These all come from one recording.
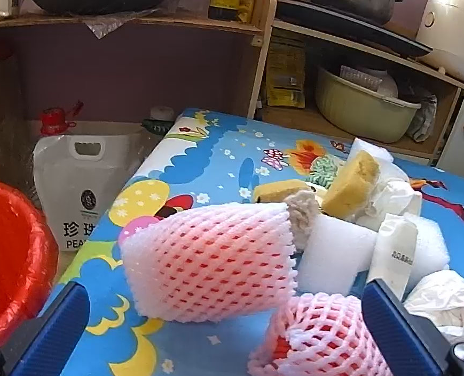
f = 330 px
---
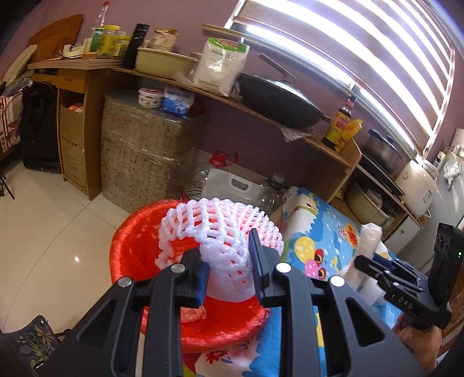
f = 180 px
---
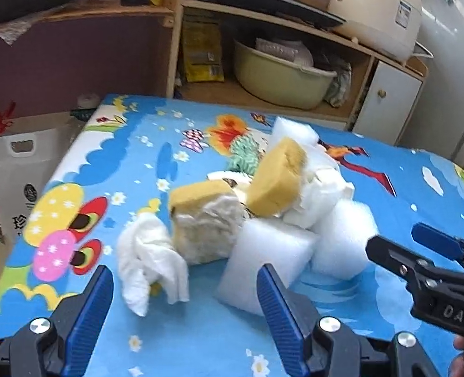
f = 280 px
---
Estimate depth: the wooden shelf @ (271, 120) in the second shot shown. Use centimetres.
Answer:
51.2 cm.
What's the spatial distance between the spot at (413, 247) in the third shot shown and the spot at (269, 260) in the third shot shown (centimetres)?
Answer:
26.7 cm.
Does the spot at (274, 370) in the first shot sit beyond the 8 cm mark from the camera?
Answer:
Yes.
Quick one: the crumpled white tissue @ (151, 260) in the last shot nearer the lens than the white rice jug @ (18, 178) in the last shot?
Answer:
Yes.
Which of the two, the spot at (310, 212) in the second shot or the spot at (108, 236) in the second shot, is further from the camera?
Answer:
The spot at (108, 236) in the second shot.
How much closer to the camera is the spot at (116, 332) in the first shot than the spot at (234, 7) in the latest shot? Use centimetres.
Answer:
23.6 cm.
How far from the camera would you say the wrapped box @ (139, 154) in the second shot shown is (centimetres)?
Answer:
62.7 cm.
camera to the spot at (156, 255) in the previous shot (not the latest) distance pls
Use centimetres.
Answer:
32.3 cm.
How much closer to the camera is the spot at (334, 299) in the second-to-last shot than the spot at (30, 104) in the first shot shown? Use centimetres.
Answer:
75.9 cm.
